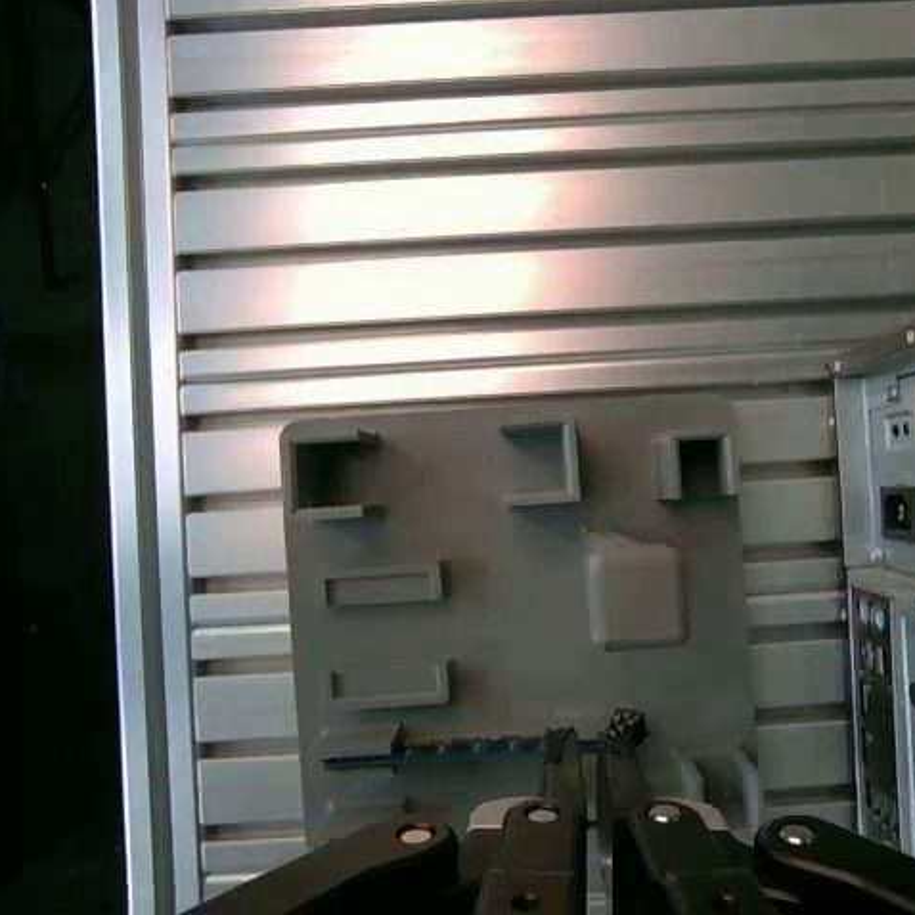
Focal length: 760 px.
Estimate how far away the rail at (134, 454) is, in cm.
38.0
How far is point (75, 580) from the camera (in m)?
1.150
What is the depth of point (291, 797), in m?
0.362
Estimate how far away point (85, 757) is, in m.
1.140
